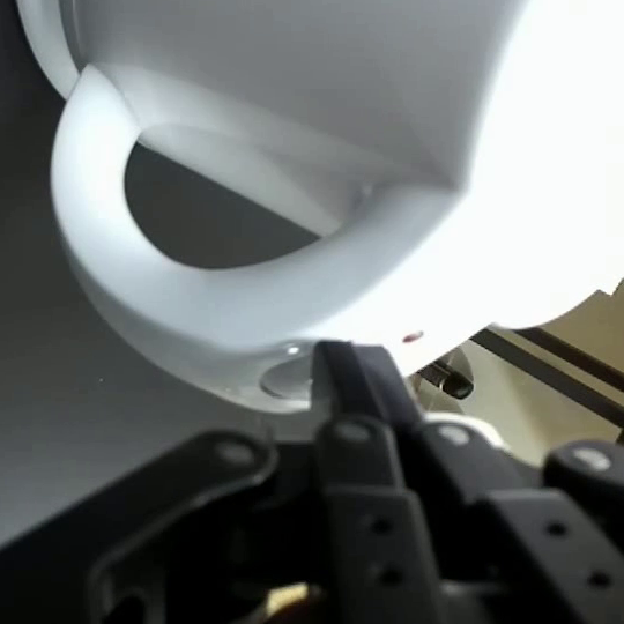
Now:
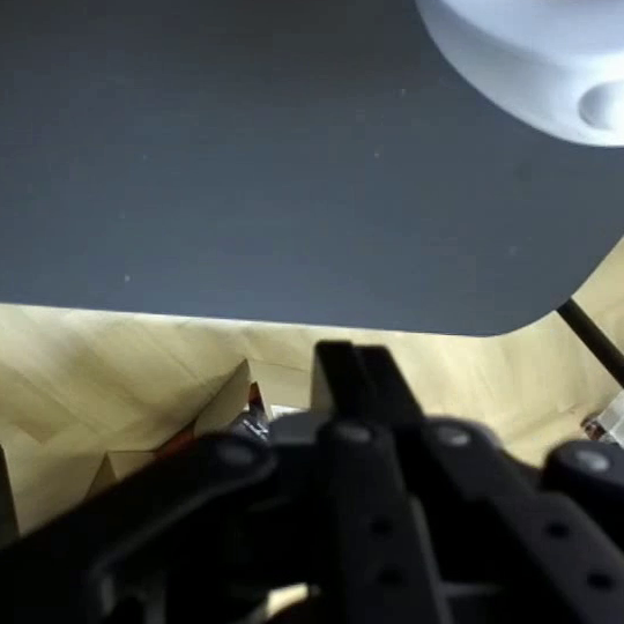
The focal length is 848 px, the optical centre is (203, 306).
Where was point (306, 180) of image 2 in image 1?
[30, 418]
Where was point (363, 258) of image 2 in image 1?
[113, 471]
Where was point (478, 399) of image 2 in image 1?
hidden
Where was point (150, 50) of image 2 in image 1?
out of view
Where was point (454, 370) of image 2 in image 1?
hidden
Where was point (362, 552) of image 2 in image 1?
on the gripper
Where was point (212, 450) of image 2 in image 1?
on the gripper
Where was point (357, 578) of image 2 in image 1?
on the gripper
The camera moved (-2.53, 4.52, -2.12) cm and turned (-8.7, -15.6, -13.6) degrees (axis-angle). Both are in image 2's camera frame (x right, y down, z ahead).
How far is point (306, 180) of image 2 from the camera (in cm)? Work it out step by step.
Same point in image 1: (30, 418)
Lens distortion: small
With the camera's turn undone = (30, 418) rotated by (8.7, 15.6, 13.6) degrees = (256, 272)
Shift in y = 272 - 180 = 92 px
Pixels from centre = 272 - 306 = -34 px
Depth = (focal length * move down - pixels from centre * move ahead) / shift = (848 * 4.52 - (-34) * (-2.12)) / 92 = (3832.96 - 72.08) / 92 = 3760.88 / 92 = 40.9 cm
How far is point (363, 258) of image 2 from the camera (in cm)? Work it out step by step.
Same point in image 1: (113, 471)
Lens distortion: small
With the camera's turn undone = (113, 471) rotated by (8.7, 15.6, 13.6) degrees = (323, 343)
Shift in y = 343 - 258 = 85 px
Pixels from centre = 343 - 306 = 37 px
Depth = (focal length * move down - pixels from centre * move ahead) / shift = (848 * 4.52 - 37 * (-2.12)) / 85 = (3832.96 - (-78.44)) / 85 = 3911.4 / 85 = 46.0 cm
